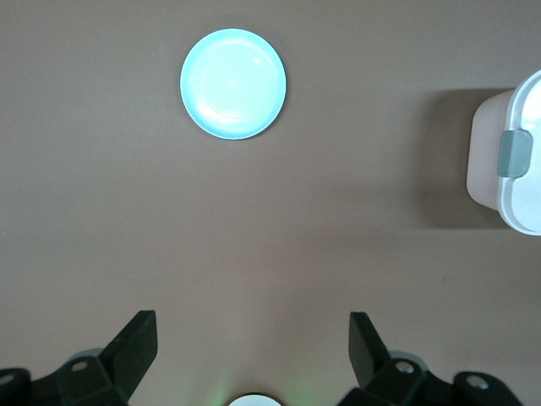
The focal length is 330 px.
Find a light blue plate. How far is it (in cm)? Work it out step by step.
Position in the image: (232, 75)
Opposite edges: (195, 45), (271, 122)
Span in pixels = √((271 - 195)² + (122 - 45)²) = 108 px
Actual span ≈ 18.5 cm
Depth = focal length × actual span / span in pixels = 330 × 18.5 / 108 = 56.5 cm
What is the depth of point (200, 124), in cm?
58.7
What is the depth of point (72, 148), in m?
0.61
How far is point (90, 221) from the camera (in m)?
0.64
